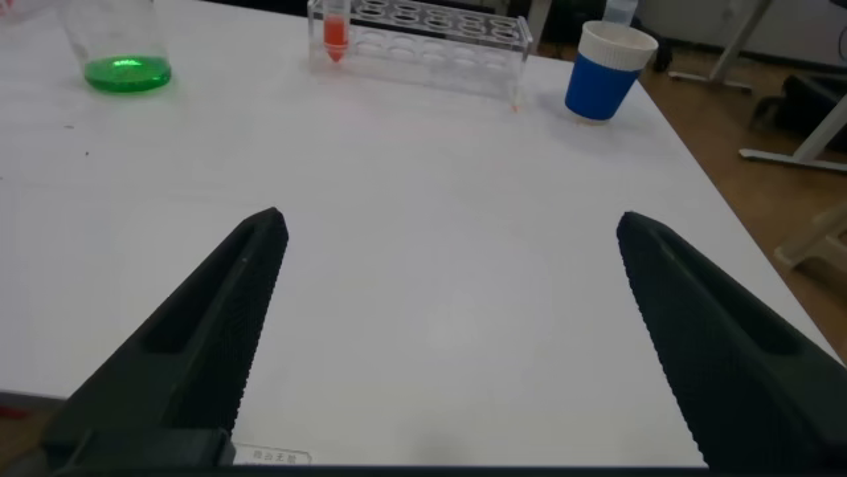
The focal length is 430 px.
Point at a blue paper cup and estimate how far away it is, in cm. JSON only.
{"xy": [616, 48], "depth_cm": 43.1}
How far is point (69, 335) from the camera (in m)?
0.23
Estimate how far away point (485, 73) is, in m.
0.51
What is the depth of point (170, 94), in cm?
41.8
